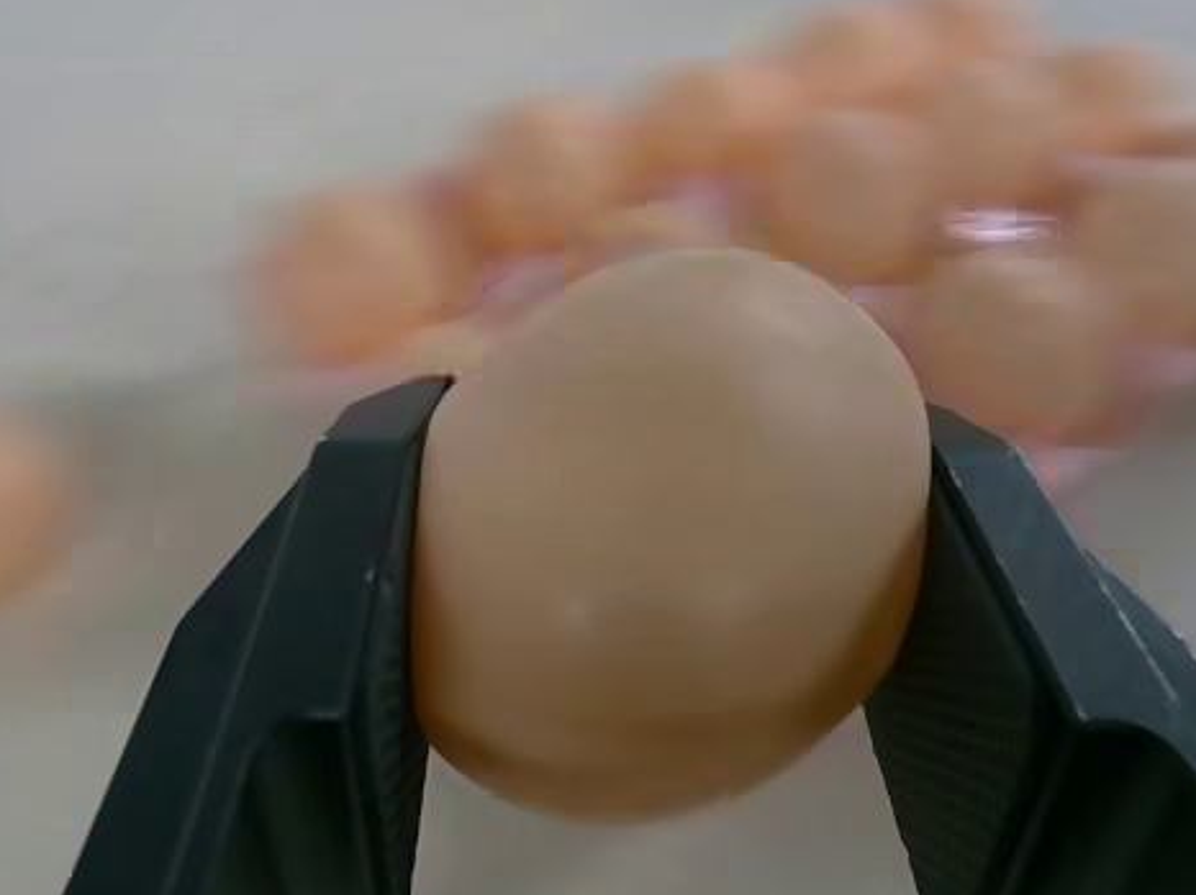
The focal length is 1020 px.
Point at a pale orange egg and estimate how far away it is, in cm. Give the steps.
Position in the image: (668, 526)
Edge pixels: (420, 518), (922, 552)
Apparent size = sqrt((922 - 420)**2 + (552 - 518)**2) = 503 px
Real size ~ 3.6 cm
Distance = focal length * real size / apparent size = 1020 * 3.6 / 503 = 7.3 cm
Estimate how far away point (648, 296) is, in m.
0.077
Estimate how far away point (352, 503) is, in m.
0.070
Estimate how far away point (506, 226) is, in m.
0.215
